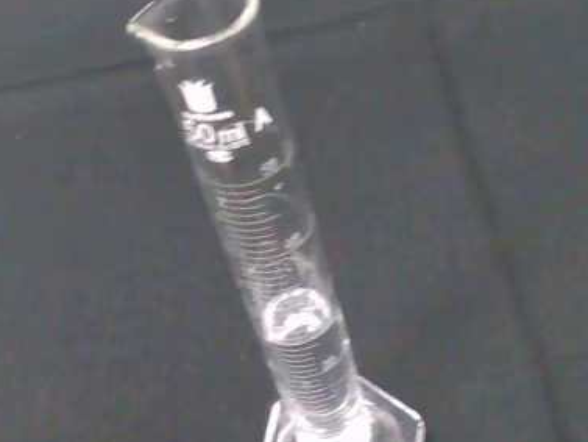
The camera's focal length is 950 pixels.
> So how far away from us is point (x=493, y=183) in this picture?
42.9 cm
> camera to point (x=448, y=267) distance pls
40.2 cm
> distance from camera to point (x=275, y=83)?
22.5 cm
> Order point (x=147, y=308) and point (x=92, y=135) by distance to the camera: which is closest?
Point (x=147, y=308)
